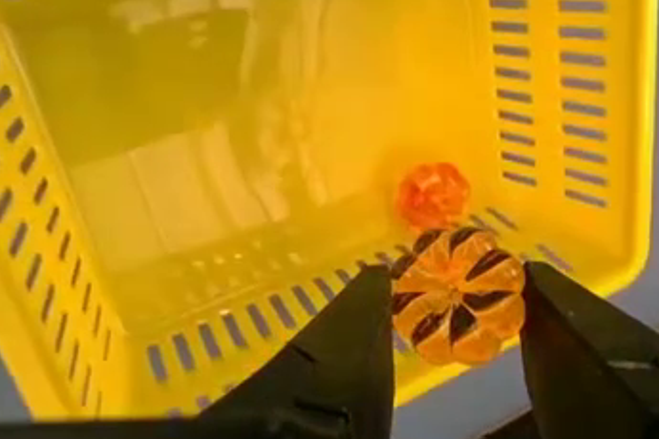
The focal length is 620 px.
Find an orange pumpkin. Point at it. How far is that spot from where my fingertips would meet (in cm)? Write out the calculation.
Where the fingertips would meet: pixel (453, 304), depth: about 10.9 cm
Orange pumpkin: pixel (459, 279), depth: about 10.9 cm
Forward = object depth - fingertip depth = 10.9 - 10.9 = 0.0 cm
Right of the fingertips: about 0.1 cm
Down from the fingertips: about -0.4 cm
Total distance = sqrt(forward^2 + right^2 + down^2) = sqrt(0.0^2 + 0.1^2 + (-0.4)^2) = 0.4 cm
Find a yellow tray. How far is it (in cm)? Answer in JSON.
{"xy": [165, 77], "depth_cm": 15.3}
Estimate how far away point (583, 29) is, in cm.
16.4
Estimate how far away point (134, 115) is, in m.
0.152
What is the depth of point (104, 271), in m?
0.160
